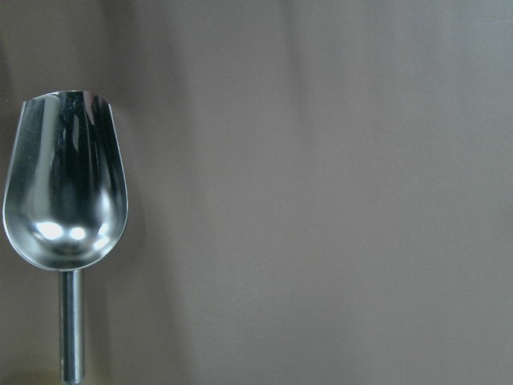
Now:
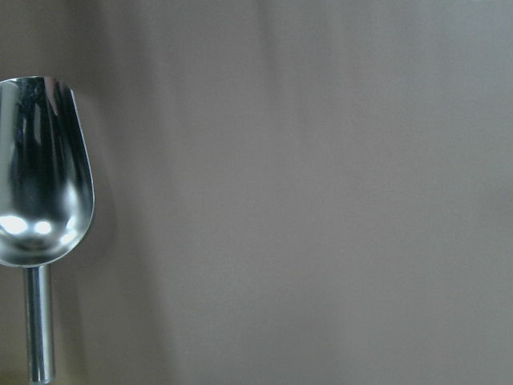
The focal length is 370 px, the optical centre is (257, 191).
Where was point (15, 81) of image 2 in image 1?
[57, 94]
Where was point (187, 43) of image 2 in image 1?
[218, 60]
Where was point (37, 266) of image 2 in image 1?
[72, 270]
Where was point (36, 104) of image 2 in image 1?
[75, 116]
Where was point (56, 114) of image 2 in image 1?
[93, 125]
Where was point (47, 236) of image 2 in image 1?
[81, 241]
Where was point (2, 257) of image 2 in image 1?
[39, 260]
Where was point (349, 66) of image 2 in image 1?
[374, 82]
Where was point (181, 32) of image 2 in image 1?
[212, 49]
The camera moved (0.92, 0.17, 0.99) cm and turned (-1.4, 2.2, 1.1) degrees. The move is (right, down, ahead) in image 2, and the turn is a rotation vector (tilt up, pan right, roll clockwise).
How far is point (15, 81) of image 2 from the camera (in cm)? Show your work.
In image 1: (57, 94)
Lens distortion: small
Corrected for the turn = (57, 94) rotated by (1.4, -2.2, -1.1) degrees = (35, 86)
Disparity in x = 35 - 15 = 20 px
Pixels from centre = 35 - 257 = -222 px
Depth = (focal length × move right - pixels from centre × move ahead) / disparity = (370 × 0.92 - (-222) × 0.99) / 20 = (340.4 - (-219.78)) / 20 = 560.18 / 20 = 28.0 cm
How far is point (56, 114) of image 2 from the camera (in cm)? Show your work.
In image 1: (93, 125)
Lens distortion: small
Corrected for the turn = (93, 125) rotated by (1.4, -2.2, -1.1) degrees = (74, 118)
Disparity in x = 74 - 56 = 18 px
Pixels from centre = 74 - 257 = -183 px
Depth = (focal length × move right - pixels from centre × move ahead) / disparity = (370 × 0.92 - (-183) × 0.99) / 18 = (340.4 - (-181.17)) / 18 = 521.57 / 18 = 29.0 cm
